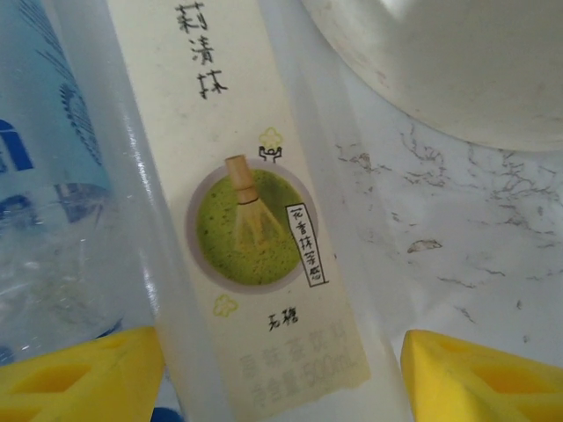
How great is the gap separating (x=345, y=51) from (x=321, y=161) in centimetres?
4.5

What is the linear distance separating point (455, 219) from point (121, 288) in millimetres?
132

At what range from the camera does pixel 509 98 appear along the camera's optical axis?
11.2 cm

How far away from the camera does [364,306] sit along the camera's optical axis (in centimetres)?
13.8

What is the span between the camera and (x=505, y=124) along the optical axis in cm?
12.3

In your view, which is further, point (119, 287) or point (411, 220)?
point (411, 220)

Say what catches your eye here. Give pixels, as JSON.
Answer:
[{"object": "matcha-tea label", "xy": [256, 221]}]

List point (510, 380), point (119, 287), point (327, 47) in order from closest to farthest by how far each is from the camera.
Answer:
point (510, 380) < point (119, 287) < point (327, 47)

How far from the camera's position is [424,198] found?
14.2 centimetres

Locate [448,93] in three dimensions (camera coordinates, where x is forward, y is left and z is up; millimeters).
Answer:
(120, -58, 42)

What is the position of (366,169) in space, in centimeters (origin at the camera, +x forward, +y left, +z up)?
(14.0, -3.4, 1.8)

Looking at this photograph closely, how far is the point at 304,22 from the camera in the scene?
140mm

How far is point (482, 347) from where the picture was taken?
7.8 cm

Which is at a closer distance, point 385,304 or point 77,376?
point 77,376

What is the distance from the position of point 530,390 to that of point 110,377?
82mm

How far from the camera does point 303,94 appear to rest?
13.9 cm

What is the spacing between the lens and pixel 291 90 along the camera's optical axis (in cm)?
13.8

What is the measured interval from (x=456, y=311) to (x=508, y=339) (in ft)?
0.09
